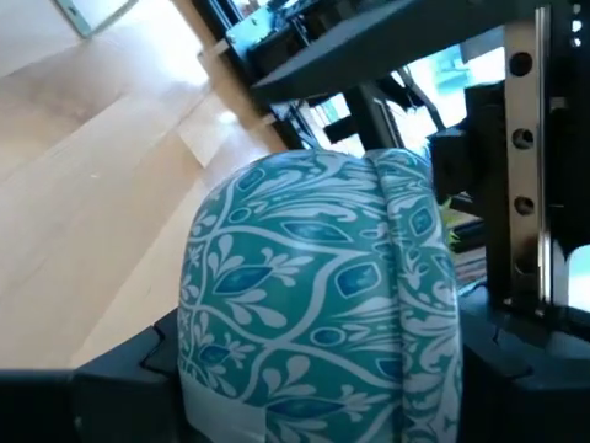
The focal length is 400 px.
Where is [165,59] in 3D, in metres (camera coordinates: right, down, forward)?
(-0.128, -0.158, 0.383)

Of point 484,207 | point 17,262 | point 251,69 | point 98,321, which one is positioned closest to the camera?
point 484,207

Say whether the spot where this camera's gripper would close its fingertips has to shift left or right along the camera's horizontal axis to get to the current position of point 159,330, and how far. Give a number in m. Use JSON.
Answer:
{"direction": "left", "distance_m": 0.029}

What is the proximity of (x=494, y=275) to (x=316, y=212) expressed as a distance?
11.5 cm

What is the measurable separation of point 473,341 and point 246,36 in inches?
20.29

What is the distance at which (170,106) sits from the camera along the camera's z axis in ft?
1.194

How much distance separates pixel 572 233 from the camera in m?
0.140

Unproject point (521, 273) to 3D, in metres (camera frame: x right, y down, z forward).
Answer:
(0.082, 0.019, 0.148)

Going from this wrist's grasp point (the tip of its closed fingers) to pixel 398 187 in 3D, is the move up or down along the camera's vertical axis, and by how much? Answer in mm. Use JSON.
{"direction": "up", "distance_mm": 26}

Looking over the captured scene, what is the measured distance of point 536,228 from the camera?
0.139m

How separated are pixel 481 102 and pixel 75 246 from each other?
22.9 cm

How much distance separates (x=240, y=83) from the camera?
0.506m

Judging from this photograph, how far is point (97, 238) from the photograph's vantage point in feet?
0.824

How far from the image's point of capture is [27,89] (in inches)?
9.56

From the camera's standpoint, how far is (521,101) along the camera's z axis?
0.128 metres

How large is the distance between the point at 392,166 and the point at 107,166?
10.17 inches

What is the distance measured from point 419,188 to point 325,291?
2.4 centimetres

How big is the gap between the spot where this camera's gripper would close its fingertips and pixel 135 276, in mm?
195

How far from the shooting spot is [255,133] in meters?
0.494

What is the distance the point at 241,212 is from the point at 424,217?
2.9 cm

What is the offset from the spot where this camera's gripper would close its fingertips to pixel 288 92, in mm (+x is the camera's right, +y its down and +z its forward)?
(-6, -56, 3)

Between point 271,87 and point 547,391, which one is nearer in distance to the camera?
point 547,391

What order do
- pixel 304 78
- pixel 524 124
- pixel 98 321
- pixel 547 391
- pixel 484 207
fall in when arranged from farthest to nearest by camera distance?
pixel 98 321, pixel 484 207, pixel 524 124, pixel 304 78, pixel 547 391

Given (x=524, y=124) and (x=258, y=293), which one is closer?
(x=258, y=293)

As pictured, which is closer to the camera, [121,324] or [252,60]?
[121,324]

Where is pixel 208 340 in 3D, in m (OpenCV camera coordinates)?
(-0.013, 0.018, 0.060)

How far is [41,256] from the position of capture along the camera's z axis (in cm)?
21.6
